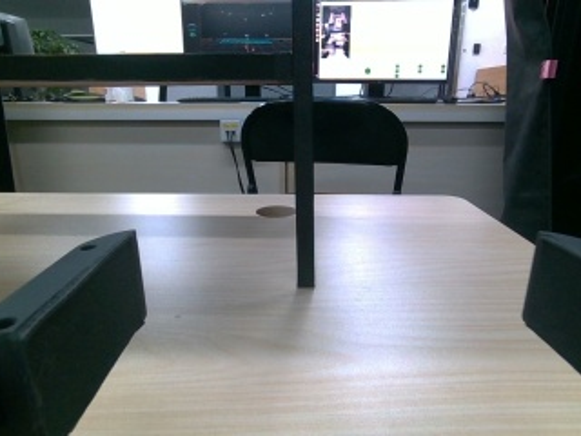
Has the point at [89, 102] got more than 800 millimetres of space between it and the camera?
Yes
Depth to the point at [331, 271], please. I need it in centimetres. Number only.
31.0
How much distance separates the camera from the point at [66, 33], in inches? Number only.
167.7
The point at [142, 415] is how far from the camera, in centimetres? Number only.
16.7
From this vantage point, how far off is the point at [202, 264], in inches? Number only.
12.6
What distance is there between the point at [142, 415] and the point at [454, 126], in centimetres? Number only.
153.3
